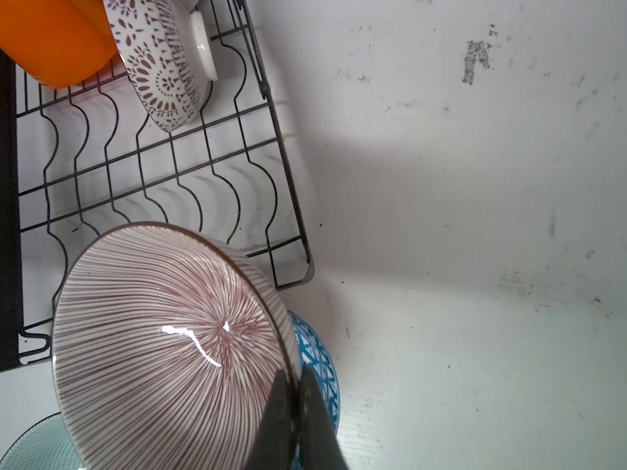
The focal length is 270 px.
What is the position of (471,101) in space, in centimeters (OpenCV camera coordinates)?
(15.0, -11.9, 26.4)

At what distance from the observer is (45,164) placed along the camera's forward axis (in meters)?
0.27

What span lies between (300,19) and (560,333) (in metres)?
0.37

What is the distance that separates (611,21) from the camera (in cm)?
26.8

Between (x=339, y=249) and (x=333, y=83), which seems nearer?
(x=339, y=249)

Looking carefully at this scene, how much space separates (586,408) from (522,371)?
0.152 feet

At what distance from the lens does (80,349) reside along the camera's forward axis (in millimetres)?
117

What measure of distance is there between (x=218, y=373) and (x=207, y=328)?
22 millimetres

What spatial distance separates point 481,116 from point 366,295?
19.1 cm

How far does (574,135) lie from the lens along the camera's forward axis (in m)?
0.25

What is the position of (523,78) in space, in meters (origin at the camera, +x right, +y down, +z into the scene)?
(0.197, -0.138, 0.264)

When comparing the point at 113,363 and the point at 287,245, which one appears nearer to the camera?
the point at 113,363

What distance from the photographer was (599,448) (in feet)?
0.70

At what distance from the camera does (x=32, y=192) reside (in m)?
0.26

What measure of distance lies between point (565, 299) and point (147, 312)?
30.4 centimetres

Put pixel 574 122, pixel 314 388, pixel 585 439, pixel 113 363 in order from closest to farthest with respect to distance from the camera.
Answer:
pixel 314 388
pixel 113 363
pixel 585 439
pixel 574 122

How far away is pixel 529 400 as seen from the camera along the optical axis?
8.66 inches

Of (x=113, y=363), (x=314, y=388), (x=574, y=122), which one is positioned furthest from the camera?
(x=574, y=122)

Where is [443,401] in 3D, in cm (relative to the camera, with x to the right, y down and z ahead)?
(10.3, 12.4, 22.3)

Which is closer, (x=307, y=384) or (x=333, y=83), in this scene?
(x=307, y=384)

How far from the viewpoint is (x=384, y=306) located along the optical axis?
23.7cm

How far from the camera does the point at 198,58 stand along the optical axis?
0.686 feet

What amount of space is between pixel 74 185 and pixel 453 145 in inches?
15.20
